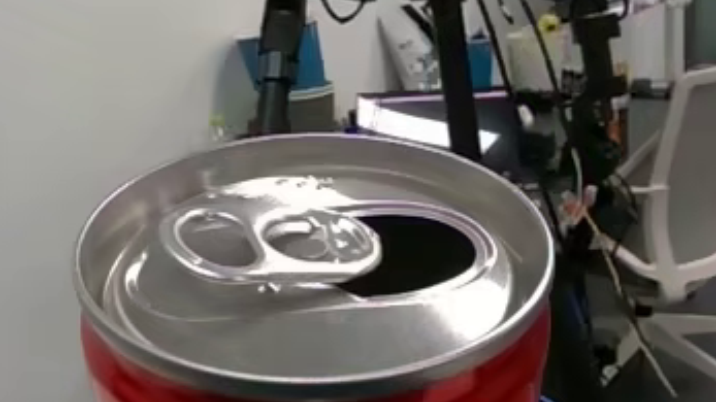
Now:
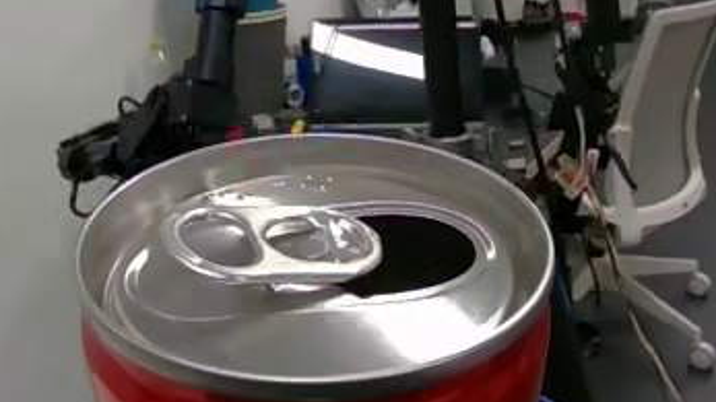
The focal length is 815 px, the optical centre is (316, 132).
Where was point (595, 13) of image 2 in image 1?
[591, 72]
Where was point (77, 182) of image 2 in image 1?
hidden
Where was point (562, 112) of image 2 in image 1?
[566, 158]
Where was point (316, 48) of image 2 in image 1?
[362, 121]
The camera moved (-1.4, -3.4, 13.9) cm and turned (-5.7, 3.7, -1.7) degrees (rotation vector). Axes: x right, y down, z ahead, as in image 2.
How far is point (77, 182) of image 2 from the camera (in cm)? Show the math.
In image 1: hidden, so can't triangulate
Depth by eye: about 73.3 cm
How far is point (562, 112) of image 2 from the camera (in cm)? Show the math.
In image 1: (566, 158)
Lens distortion: small
With the camera's turn undone = (566, 158) rotated by (5.7, -3.7, 1.7) degrees = (510, 84)
Disparity in x = 510 - 562 = -52 px
Pixels from centre = 510 - 316 = 194 px
Depth = (focal length * move right - pixels from centre * move ahead) / disparity = (815 * (-1.4) - 194 * 13.9) / (-52) = (-1141 - 2696.6) / (-52) = -3837.6 / (-52) = 73.8 cm
